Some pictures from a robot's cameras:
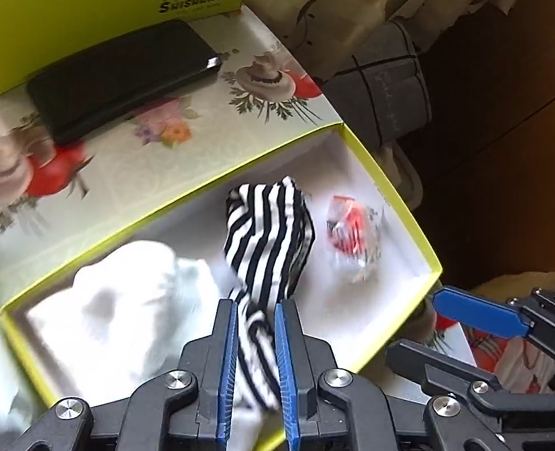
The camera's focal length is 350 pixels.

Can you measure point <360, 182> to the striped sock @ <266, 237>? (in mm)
As the crow flies, point <360, 182> to the striped sock @ <266, 237> is 119 mm.
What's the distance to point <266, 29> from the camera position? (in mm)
From where the picture was taken, point <266, 29> is about 339 mm away.
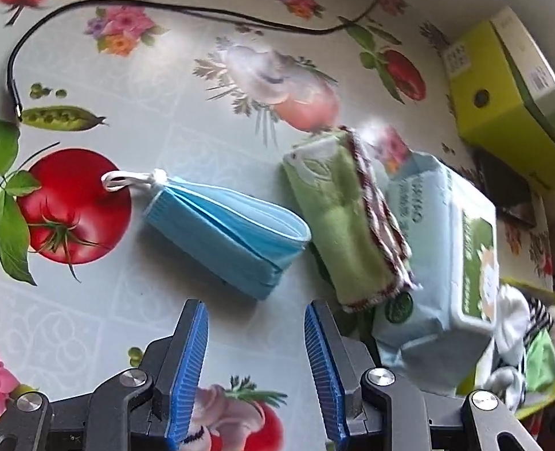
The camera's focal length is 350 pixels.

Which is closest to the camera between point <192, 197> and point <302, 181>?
The nearer to the camera, of point <192, 197> and point <302, 181>, is point <192, 197>.
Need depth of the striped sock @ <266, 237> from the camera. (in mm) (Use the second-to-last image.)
The camera's distance to the striped sock @ <266, 237> comes out to 218 mm.
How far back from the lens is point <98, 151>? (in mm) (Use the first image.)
The camera sees point <98, 151> at a depth of 233 mm.
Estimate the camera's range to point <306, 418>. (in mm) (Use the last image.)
Measured from the camera, point <306, 418> is 210 mm away.
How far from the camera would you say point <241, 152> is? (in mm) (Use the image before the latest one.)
The depth of point <241, 152> is 278 mm.
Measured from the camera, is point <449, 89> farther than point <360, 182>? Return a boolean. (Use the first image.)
true
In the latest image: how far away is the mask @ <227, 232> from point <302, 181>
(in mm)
Point <302, 181> and the mask @ <227, 232> sit about 66 mm from each other.
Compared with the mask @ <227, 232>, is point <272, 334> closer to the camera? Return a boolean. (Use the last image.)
false
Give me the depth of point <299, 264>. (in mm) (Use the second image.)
The camera's distance to point <299, 264> comes out to 232 mm.
